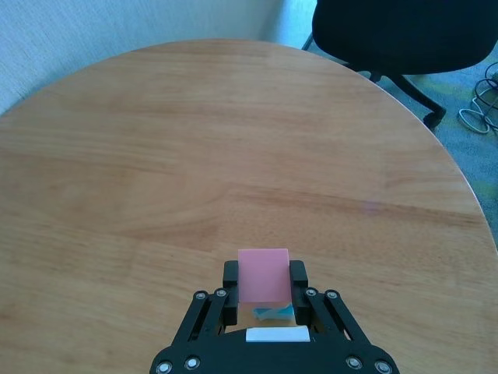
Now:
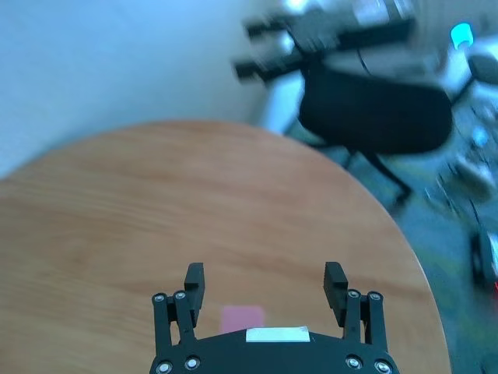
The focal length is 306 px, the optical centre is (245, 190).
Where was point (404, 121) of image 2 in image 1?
[439, 26]
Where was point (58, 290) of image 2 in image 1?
[60, 241]
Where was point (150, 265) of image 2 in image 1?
[155, 208]
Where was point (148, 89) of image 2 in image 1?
[136, 12]
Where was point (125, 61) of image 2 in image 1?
out of view
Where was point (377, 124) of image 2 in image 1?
[406, 34]
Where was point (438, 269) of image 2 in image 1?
hidden
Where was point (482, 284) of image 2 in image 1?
out of view
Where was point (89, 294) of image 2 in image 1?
[93, 244]
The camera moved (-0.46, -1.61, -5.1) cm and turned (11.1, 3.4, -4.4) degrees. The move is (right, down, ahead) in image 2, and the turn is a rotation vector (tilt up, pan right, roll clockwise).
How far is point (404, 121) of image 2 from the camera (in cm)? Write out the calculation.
Same point in image 1: (439, 26)
Lens distortion: small
Corrected for the turn = (439, 26) rotated by (-11.1, -3.4, 4.4) degrees = (410, 113)
Parallax in y = 113 - 121 = -8 px, too small to triangulate
Depth by eye: about 100.9 cm
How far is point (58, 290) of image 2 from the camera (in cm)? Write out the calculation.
Same point in image 1: (60, 241)
Lens distortion: small
Corrected for the turn = (60, 241) rotated by (-11.1, -3.4, 4.4) degrees = (18, 291)
Parallax in x = 18 - 58 = -40 px
Pixels from centre = 18 - 245 = -227 px
Depth = (focal length * move right - pixels from centre * move ahead) / parallax = (306 * (-0.46) - (-227) * (-5.1)) / (-40) = (-140.76 - 1157.7) / (-40) = -1298.46 / (-40) = 32.5 cm
